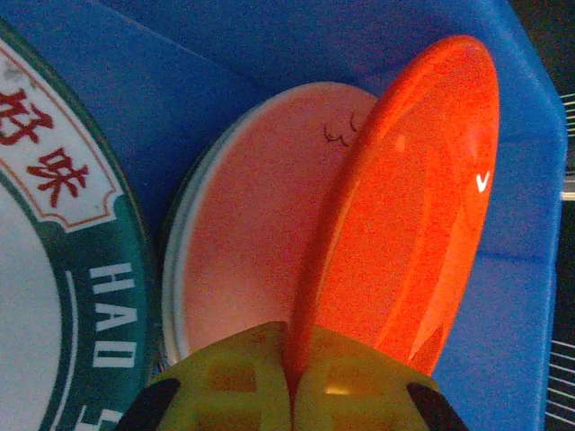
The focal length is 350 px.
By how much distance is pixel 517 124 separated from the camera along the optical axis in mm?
158

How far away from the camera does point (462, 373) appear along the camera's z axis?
18.0 centimetres

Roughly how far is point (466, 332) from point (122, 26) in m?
0.205

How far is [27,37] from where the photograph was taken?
3.93 inches

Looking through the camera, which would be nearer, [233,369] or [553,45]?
[233,369]

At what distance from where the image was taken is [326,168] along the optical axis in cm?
12.6

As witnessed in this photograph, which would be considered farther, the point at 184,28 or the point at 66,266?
the point at 184,28

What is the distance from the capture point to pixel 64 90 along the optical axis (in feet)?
0.282

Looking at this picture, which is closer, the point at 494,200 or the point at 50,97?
the point at 50,97

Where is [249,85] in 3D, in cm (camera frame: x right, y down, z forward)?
(-1.6, -5.6, 15.1)

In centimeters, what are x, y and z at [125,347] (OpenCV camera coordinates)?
(-4.6, 3.8, 9.9)

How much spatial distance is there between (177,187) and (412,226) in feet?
0.317

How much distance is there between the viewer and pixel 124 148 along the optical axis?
119 mm

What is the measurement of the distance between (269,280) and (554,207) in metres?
0.145

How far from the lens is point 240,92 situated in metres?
0.148

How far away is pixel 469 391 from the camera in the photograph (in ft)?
0.577

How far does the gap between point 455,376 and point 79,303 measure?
17.9 cm

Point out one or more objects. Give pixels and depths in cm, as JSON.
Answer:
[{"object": "bright orange plate", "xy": [409, 215], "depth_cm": 14.3}, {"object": "blue plastic bin", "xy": [530, 297], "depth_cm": 16.5}]
